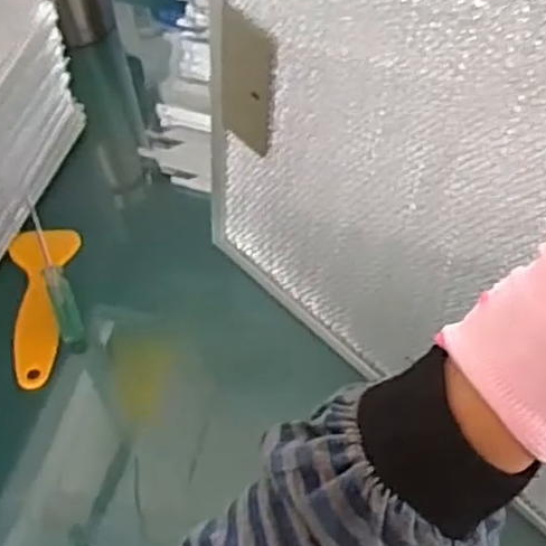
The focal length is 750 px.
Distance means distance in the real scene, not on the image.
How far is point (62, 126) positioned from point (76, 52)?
15.8 centimetres

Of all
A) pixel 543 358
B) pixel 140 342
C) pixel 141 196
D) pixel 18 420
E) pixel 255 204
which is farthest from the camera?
pixel 140 342

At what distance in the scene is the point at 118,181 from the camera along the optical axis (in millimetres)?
878

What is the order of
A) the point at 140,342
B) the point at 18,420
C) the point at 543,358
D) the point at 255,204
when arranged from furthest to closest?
the point at 140,342
the point at 18,420
the point at 255,204
the point at 543,358

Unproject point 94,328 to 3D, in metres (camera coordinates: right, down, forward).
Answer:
(-0.264, 0.083, 1.180)

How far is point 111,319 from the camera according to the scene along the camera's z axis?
3.906 feet

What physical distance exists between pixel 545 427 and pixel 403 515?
52mm

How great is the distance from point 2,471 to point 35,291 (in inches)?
6.31

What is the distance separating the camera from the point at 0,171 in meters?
0.547

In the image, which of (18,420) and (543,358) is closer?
(543,358)

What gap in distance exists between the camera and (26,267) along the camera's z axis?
0.567 meters

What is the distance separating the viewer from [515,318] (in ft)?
0.753

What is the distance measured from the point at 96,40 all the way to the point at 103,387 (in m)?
0.669

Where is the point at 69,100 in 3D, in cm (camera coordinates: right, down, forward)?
(-15.6, -13.6, 61.2)

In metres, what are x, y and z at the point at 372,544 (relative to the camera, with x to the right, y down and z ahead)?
(0.032, 0.085, 0.235)

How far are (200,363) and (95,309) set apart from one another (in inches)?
9.16

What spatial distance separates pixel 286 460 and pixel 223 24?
10.61 inches

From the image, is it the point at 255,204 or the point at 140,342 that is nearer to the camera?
the point at 255,204

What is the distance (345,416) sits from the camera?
25.9 cm

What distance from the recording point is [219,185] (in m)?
0.531

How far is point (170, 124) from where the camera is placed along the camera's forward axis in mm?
621

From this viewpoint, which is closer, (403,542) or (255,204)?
(403,542)

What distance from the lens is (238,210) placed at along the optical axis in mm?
537
